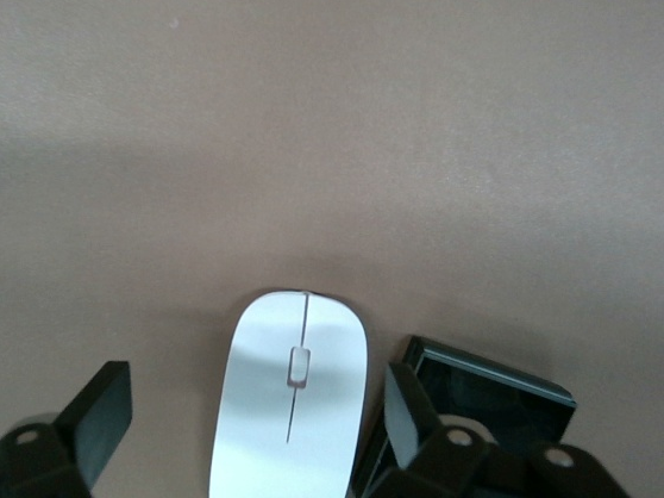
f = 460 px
If someone pokes the right side of the white mouse at (290,403) from the camera's perspective, does it slide farther or closer with respect to the black phone at (493,393)?
Answer:
farther
Is the black phone at (493,393)'s pixel column index in the image higher than the white mouse at (290,403)'s?
Answer:
yes
